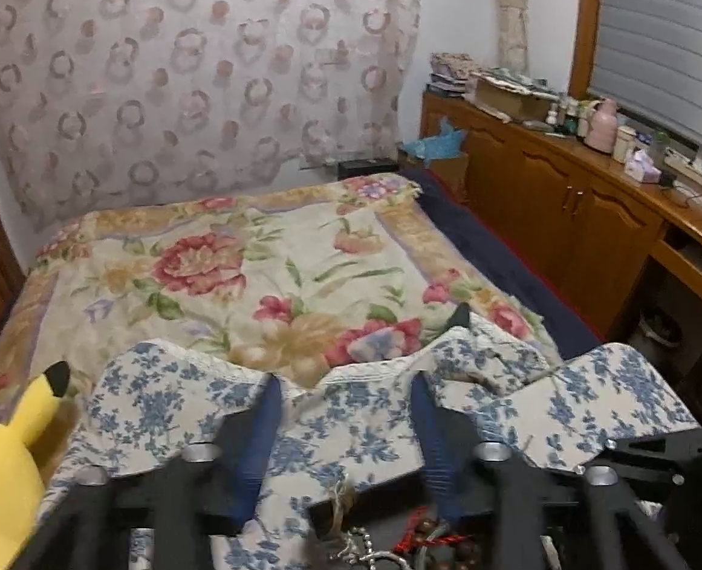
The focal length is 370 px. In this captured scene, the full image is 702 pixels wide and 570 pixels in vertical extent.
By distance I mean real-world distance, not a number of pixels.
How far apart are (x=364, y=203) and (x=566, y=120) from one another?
1.16 m

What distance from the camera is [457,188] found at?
1806 mm

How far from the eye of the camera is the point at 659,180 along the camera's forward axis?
3.532 ft

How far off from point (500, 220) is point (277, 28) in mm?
1452

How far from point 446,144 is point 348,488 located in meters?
1.81

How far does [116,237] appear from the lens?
995 mm

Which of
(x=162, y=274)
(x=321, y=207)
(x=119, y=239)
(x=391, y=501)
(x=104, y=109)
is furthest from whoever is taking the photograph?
(x=104, y=109)

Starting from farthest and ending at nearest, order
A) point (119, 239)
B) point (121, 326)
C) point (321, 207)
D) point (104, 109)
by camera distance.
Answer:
1. point (104, 109)
2. point (321, 207)
3. point (119, 239)
4. point (121, 326)

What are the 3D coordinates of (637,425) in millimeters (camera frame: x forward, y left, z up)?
(289, -307, -149)

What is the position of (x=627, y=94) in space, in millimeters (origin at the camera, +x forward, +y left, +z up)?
(1228, -1318, 909)

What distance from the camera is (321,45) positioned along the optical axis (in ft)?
5.26

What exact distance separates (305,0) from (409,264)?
1.47m

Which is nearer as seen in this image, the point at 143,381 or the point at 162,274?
the point at 143,381

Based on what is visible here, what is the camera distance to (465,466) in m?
0.07

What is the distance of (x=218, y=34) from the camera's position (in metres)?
1.39

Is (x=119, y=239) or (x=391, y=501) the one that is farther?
(x=119, y=239)

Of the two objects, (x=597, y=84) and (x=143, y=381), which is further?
(x=597, y=84)

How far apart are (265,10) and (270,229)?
1.21 metres

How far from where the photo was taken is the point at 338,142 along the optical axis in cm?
197.1

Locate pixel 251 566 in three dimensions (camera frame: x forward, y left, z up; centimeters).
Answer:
(20.3, 7.1, -20.1)

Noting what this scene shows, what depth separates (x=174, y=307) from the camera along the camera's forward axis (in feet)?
2.64

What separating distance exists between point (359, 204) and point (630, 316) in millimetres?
1200

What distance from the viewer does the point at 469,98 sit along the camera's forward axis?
168.7 cm
